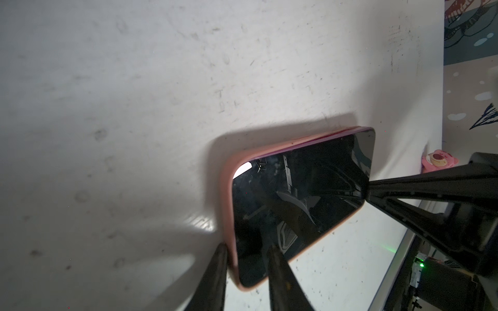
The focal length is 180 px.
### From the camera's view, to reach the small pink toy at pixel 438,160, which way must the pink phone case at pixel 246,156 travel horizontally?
right

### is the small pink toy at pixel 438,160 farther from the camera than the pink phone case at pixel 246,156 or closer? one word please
farther

